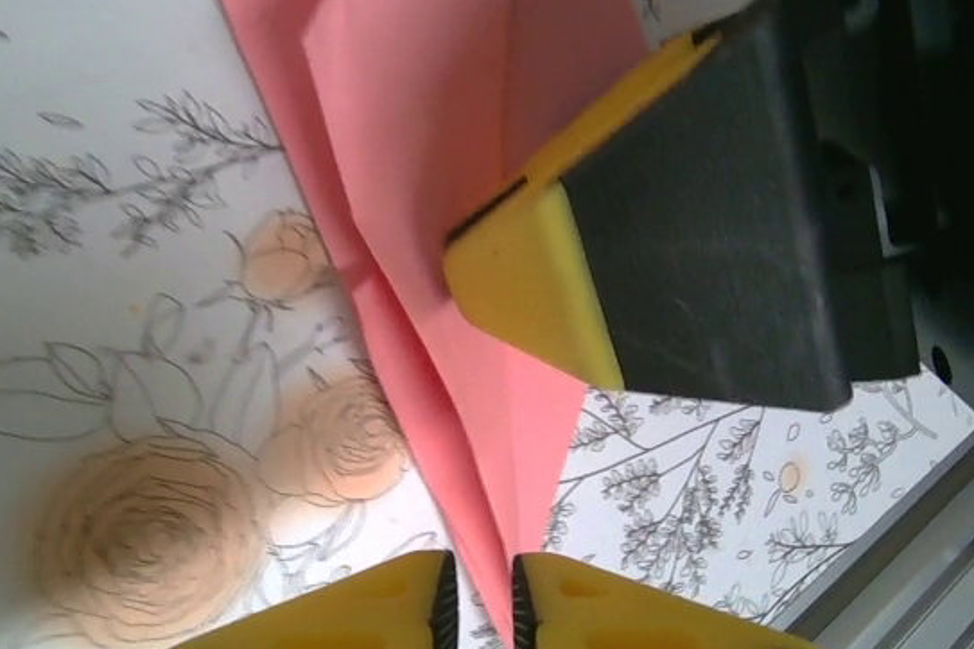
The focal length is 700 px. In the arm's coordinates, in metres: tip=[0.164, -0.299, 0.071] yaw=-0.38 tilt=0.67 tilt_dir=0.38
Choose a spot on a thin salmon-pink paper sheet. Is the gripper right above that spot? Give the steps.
Thin salmon-pink paper sheet: at (420, 34)
Going straight down, the gripper lands at: (343, 494)
Gap right in the picture ≈ 0.015 m
Gap up in the picture ≈ 0.093 m
Picture right, in the arm's axes = (cos(yaw), sin(yaw)) = (cos(-0.38), sin(-0.38)) = (0.929, -0.371)
Picture up, in the arm's axes = (-sin(yaw), cos(yaw)) = (0.371, 0.929)
Move = gap right × picture right + gap up × picture up = 0.015 × (0.929, -0.371) + 0.093 × (0.371, 0.929) = (0.048, 0.081) m
New position = tip + move = (0.164, -0.299) + (0.048, 0.081) = (0.212, -0.218) m
Distance to move = √(0.048² + 0.081²) = 0.094 m
Lined up (within 0.02 m)? 0.094 ≥ 0.02, so no
